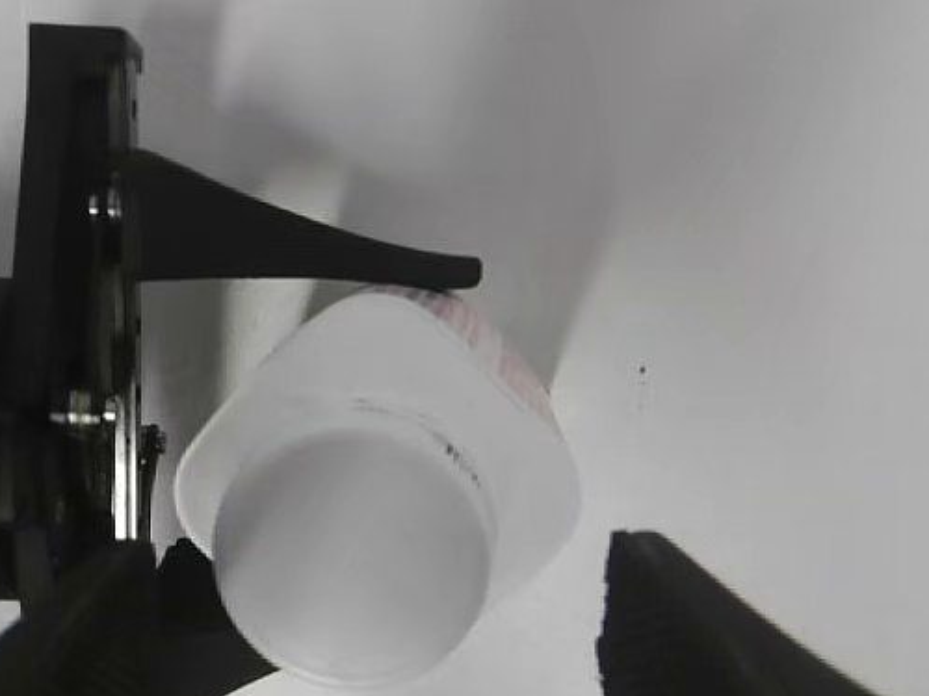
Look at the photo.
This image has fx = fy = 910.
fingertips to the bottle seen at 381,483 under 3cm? Yes
